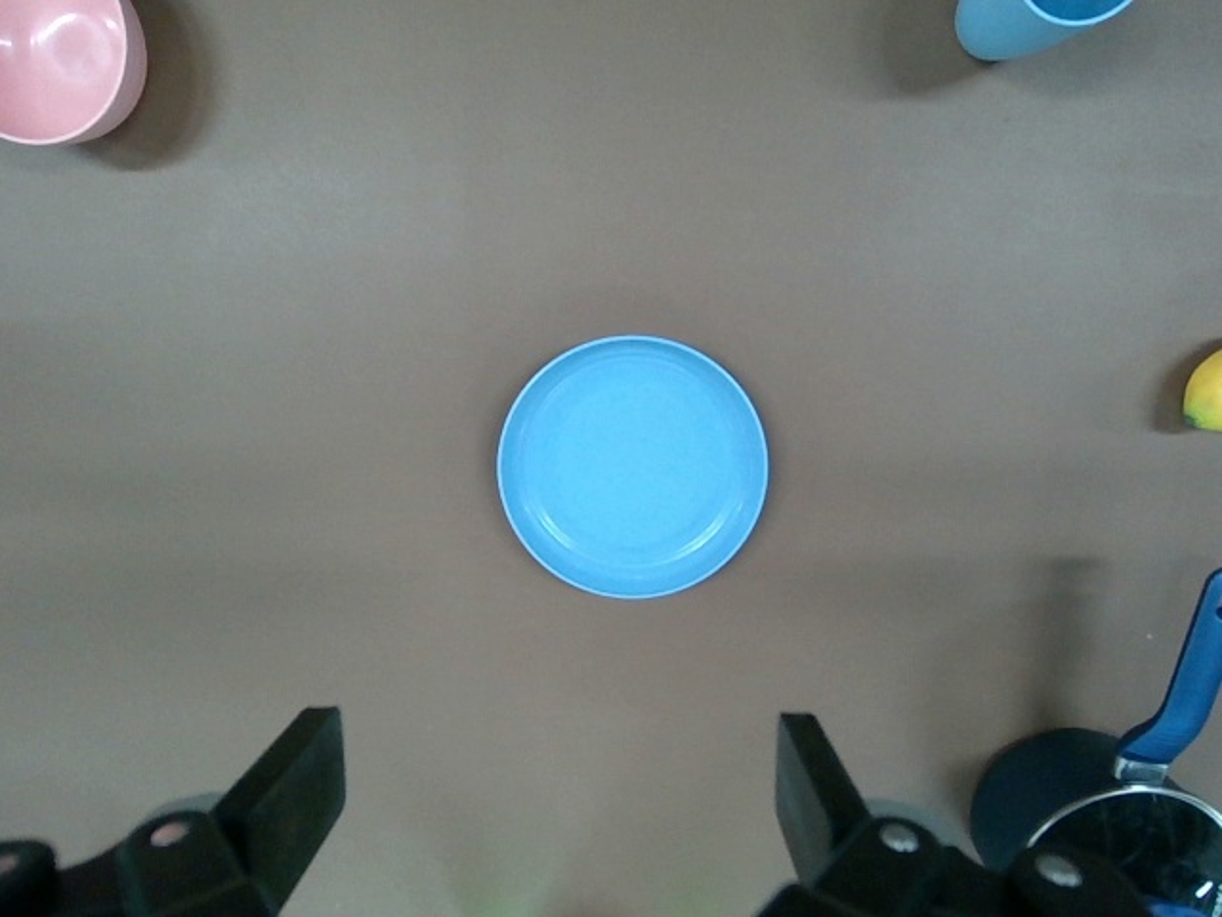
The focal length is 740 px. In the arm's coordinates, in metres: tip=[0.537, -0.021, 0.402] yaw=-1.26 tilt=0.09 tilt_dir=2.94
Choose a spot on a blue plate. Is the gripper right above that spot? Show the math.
Blue plate: at (634, 449)
Going straight down, the gripper lands at: (618, 439)
Gap right in the image ≈ 0.013 m
Gap up in the image ≈ -0.008 m
Image right, in the arm's axes = (cos(yaw), sin(yaw)) = (cos(-1.26), sin(-1.26)) = (0.306, -0.952)
Image up, in the arm's axes = (-sin(yaw), cos(yaw)) = (0.952, 0.306)
Move = gap right × image right + gap up × image up = 0.013 × (0.306, -0.952) + (-0.008) × (0.952, 0.306) = (-0.004, -0.015) m
Target = tip + move = (0.537, -0.021) + (-0.004, -0.015) = (0.533, -0.036) m
Length of the move = √((-0.004)² + (-0.015)²) = 0.016 m
Lined up (within 0.02 m)? 0.016 < 0.02, so yes
